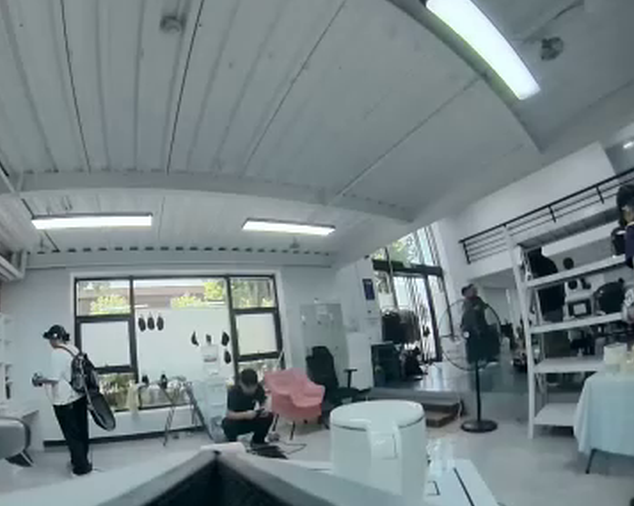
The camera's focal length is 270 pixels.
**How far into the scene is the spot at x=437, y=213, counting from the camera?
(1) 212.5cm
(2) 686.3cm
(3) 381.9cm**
(3)

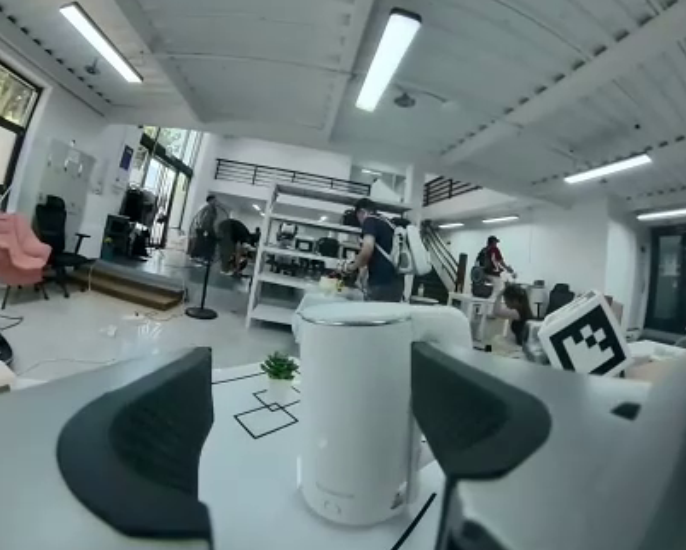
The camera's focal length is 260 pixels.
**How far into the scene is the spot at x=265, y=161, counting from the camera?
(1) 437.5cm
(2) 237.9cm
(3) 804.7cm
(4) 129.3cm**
(1)

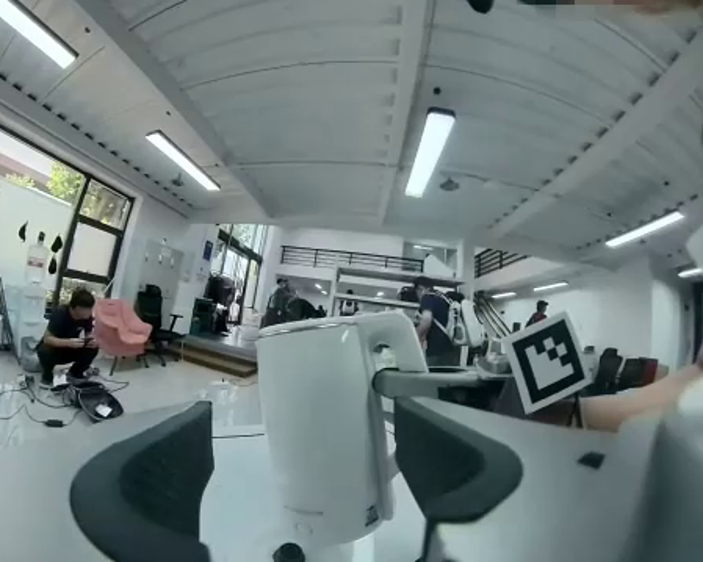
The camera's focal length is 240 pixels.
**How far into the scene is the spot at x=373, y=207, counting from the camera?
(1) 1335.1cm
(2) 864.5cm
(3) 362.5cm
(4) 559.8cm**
(3)

